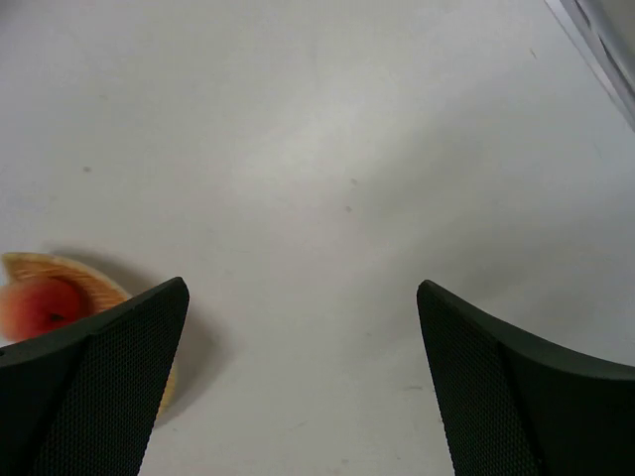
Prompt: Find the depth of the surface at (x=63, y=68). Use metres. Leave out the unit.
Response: 0.37

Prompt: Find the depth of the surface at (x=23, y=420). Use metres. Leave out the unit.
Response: 0.07

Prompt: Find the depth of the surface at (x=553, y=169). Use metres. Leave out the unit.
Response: 0.27

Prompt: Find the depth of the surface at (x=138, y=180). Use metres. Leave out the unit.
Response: 0.37

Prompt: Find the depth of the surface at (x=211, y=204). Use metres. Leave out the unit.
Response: 0.35

